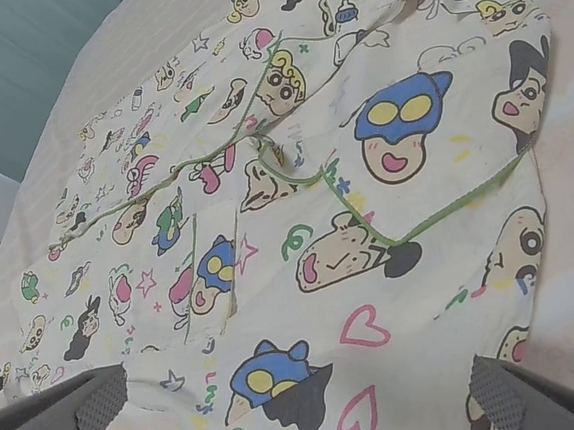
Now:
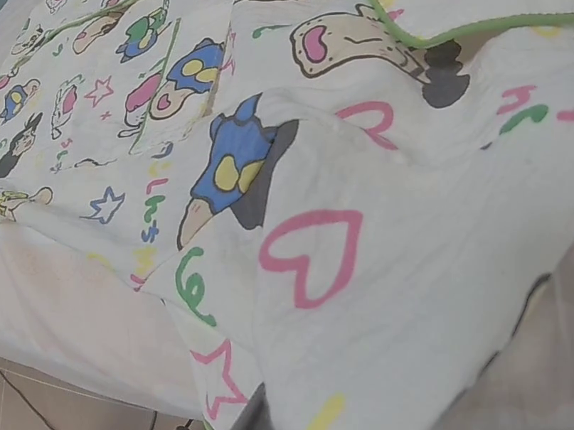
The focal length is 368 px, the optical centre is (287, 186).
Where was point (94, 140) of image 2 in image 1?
[152, 329]
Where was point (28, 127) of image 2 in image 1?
[90, 308]
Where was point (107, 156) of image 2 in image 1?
[165, 343]
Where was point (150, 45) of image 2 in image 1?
[176, 238]
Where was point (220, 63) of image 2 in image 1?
[233, 261]
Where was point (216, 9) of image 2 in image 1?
[222, 206]
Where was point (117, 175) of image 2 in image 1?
[175, 361]
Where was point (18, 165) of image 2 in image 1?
[90, 346]
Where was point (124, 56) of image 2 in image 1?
[159, 248]
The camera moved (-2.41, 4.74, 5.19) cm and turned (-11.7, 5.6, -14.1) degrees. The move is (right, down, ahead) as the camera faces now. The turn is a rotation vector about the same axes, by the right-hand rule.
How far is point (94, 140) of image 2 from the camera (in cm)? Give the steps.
In image 1: (152, 329)
Lens distortion: too large to triangulate
Estimated depth ≈ 19.0 cm
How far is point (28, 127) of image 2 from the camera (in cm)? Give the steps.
In image 1: (90, 308)
Lens distortion: too large to triangulate
Estimated depth ≈ 25.2 cm
